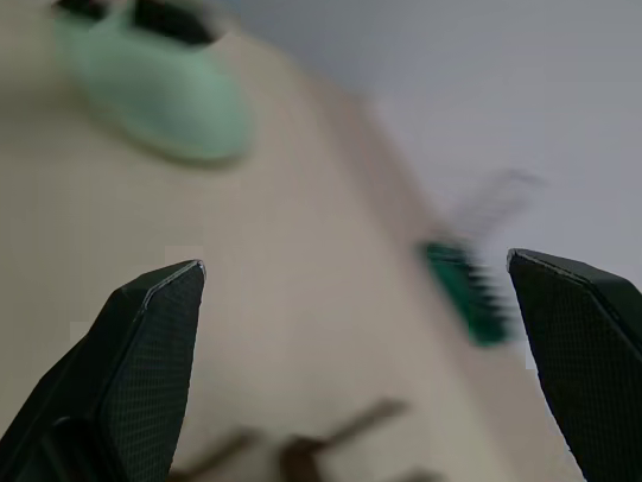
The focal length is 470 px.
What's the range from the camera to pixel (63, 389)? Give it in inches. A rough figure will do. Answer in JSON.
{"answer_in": 2}

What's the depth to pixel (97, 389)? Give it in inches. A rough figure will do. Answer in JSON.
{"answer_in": 2}

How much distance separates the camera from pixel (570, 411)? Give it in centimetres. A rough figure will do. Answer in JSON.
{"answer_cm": 8}

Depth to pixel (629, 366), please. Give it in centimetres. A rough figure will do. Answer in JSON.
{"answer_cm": 7}

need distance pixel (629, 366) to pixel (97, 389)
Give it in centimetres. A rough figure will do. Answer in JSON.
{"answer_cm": 7}

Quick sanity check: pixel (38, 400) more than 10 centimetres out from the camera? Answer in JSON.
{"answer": false}

